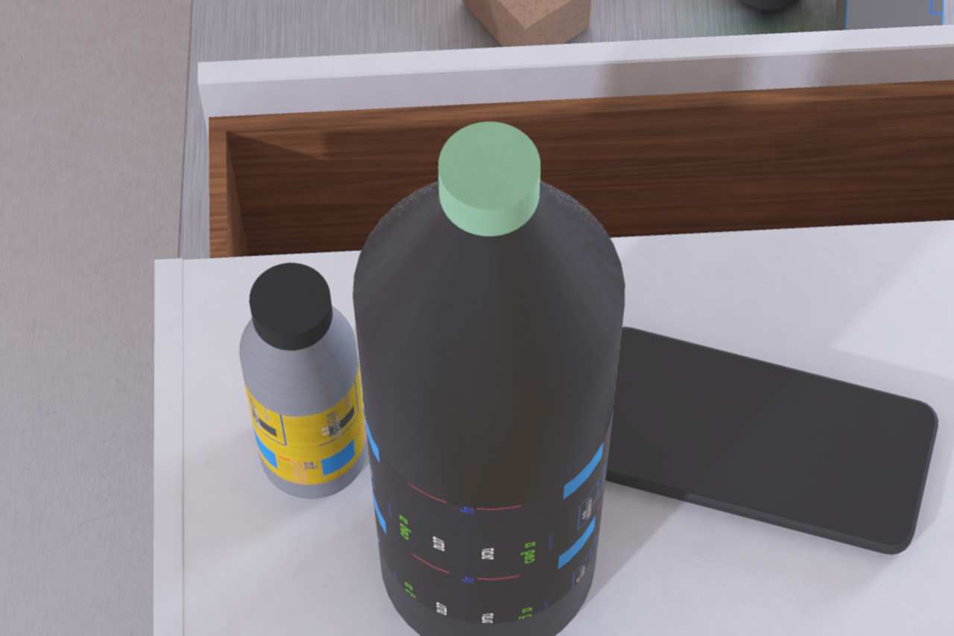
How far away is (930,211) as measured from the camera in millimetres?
1239

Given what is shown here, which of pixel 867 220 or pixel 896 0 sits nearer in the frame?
pixel 867 220

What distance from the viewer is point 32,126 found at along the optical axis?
8.370 ft

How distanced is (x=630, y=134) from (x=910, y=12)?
55.0cm

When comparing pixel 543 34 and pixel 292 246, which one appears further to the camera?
pixel 543 34

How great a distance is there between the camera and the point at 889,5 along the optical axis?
1646mm

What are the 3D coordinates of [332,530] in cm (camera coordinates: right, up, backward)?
(-5.9, -8.7, -99.3)

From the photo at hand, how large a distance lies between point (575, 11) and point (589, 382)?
0.953m

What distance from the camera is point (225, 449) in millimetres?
1009

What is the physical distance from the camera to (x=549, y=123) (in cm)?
114.2

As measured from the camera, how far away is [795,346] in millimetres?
1031

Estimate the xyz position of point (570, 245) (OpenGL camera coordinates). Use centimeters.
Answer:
(2.9, 2.2, -74.8)

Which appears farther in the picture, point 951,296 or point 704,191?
point 704,191

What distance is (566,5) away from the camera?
168.0cm

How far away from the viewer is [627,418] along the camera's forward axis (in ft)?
3.302

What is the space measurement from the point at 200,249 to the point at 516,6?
0.275 metres

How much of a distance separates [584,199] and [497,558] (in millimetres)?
370
